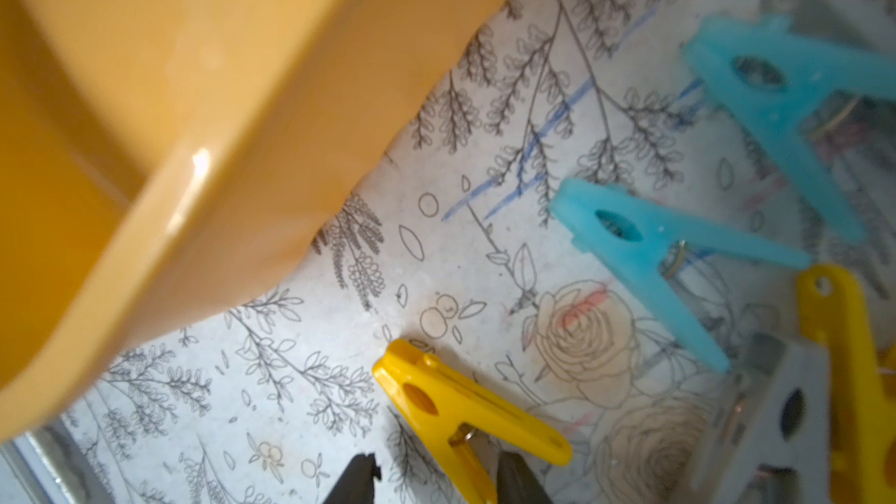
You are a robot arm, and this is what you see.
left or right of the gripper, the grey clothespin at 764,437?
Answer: Right
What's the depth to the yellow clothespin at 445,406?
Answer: 0.095 m
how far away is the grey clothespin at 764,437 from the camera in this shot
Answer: 0.078 m
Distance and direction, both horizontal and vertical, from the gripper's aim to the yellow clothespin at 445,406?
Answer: 0.002 m right, 0.015 m up
